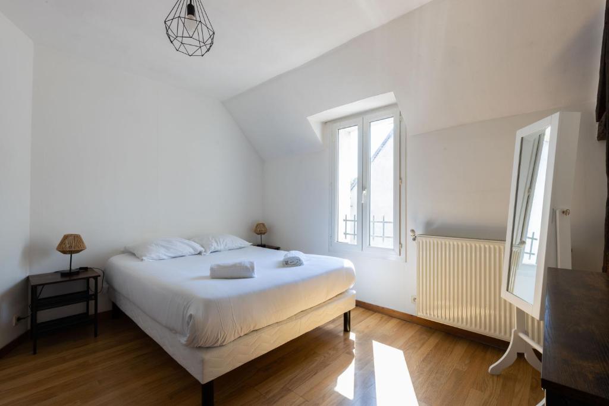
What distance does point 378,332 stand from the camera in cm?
262

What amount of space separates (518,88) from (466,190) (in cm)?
86

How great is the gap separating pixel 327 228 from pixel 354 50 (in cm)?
203

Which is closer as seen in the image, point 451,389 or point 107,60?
point 451,389

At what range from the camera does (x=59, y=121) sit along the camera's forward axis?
2.68m

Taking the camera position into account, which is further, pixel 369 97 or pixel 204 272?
pixel 369 97

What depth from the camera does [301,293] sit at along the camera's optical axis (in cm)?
208

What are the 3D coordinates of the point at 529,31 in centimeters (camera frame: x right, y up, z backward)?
(148, 113, -187)

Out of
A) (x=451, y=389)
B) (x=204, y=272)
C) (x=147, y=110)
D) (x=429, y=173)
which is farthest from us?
(x=147, y=110)

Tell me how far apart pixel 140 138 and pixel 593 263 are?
420cm

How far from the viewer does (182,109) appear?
3.54m

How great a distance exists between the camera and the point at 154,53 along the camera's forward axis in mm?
2693

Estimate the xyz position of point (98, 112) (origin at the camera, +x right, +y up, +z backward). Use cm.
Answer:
(-212, 93, -291)

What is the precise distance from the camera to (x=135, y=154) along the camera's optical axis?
3.15 m

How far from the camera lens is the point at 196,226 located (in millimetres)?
3658

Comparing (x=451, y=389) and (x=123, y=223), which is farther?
(x=123, y=223)

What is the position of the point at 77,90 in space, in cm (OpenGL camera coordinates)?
(-223, 110, -278)

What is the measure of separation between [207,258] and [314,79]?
2.16 m

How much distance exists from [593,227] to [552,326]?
6.81ft

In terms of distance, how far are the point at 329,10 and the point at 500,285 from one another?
2453 millimetres

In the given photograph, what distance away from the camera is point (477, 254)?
2311mm

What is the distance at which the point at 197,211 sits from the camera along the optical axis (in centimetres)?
368

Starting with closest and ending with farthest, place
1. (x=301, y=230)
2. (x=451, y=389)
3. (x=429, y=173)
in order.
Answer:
1. (x=451, y=389)
2. (x=429, y=173)
3. (x=301, y=230)
